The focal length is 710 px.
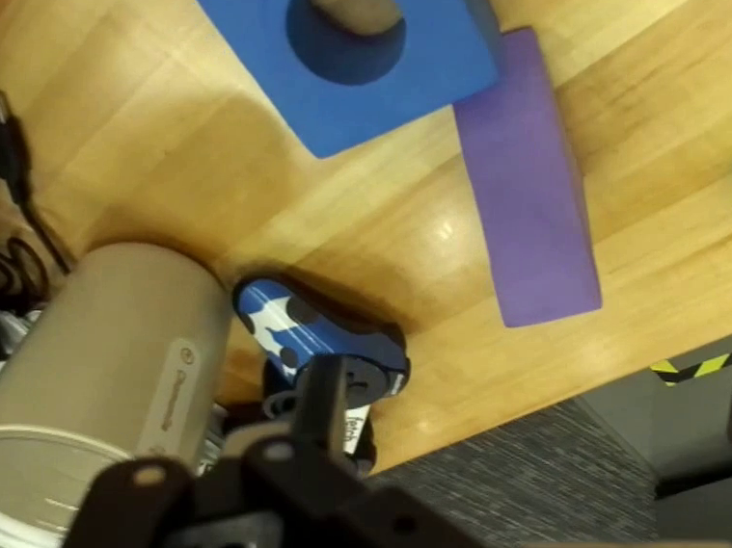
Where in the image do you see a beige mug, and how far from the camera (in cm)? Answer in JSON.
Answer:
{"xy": [93, 380], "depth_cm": 29.0}

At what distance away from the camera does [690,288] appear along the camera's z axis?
0.33 meters

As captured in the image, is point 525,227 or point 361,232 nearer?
point 525,227

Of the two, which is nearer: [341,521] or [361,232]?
[341,521]

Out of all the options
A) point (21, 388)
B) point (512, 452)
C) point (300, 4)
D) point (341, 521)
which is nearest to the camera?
point (341, 521)

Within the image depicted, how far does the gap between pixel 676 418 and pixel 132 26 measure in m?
1.99

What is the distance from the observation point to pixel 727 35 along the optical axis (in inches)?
9.95

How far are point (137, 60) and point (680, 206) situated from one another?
0.765 feet

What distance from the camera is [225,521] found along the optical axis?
109 millimetres

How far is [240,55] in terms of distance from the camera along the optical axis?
0.24 m

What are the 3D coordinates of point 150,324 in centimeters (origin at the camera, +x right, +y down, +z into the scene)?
(-9.5, 2.2, 32.0)

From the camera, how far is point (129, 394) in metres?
0.29

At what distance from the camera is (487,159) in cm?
25.8

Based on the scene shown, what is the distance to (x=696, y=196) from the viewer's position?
295 millimetres

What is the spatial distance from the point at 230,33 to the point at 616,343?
24.2 centimetres

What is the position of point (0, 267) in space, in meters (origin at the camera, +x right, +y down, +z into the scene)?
(-0.191, -0.003, 0.386)

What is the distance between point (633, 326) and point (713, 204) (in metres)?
0.08

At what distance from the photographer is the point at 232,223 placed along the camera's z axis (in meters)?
0.34
